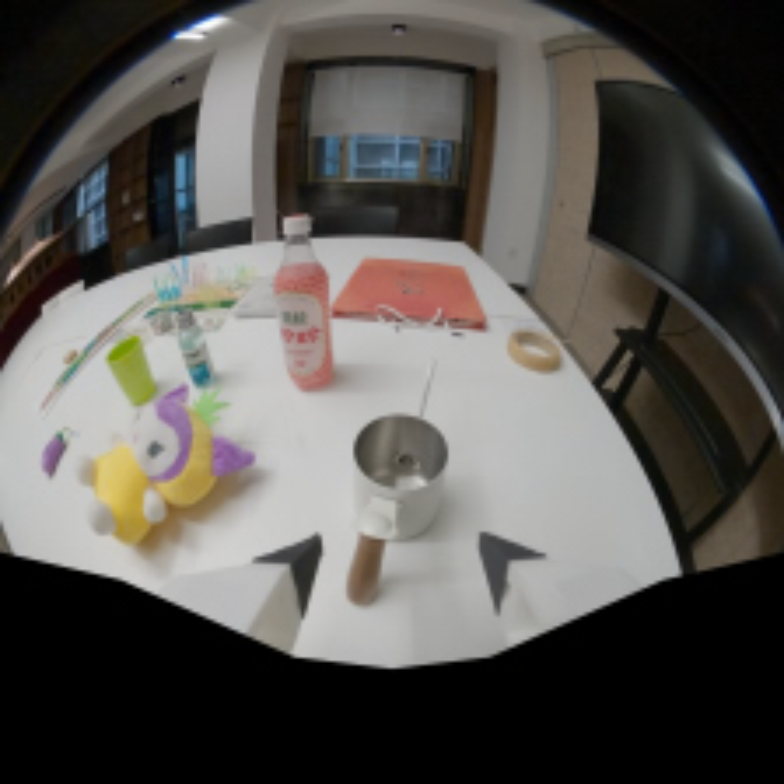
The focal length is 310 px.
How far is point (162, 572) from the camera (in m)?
0.188
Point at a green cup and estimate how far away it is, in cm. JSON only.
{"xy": [131, 369], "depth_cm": 32.2}
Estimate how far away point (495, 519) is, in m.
0.269
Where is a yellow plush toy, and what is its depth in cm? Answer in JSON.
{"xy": [148, 474], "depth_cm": 20.8}
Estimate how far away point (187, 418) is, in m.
0.252
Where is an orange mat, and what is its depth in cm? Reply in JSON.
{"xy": [411, 288], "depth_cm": 66.6}
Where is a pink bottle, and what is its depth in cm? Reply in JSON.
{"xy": [302, 327], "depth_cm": 33.4}
